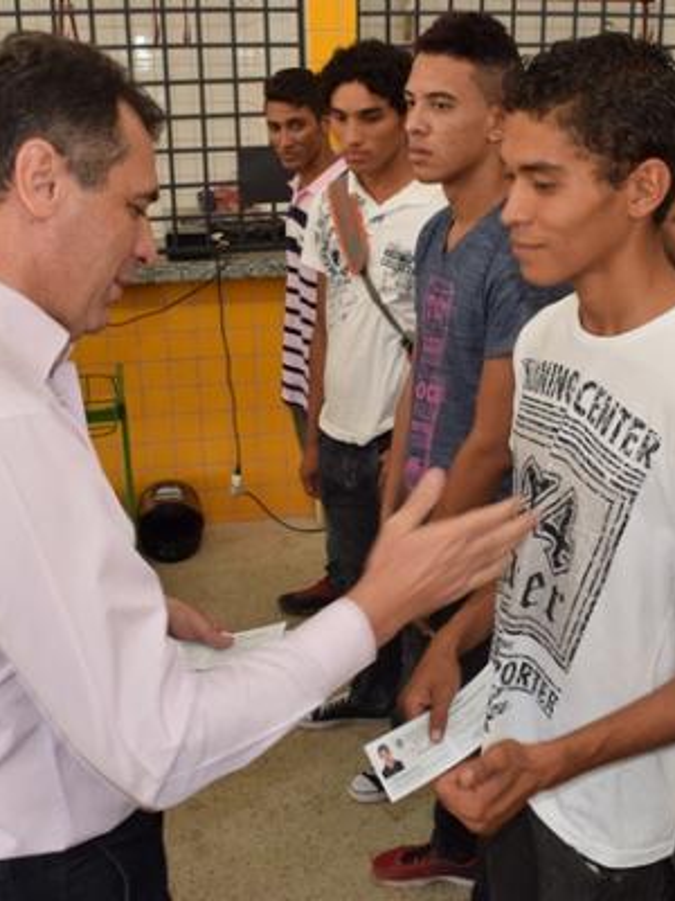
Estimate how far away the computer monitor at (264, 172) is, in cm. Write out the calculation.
Edge pixels: (264, 145), (264, 204)
Physical size: about 22.1 cm
Size in the image = 204 - 145 = 59 px
Focal length: about 1070 px
Depth = focal length * physical size / size in the image = 1070 * 22.1 / 59 = 400.8 cm
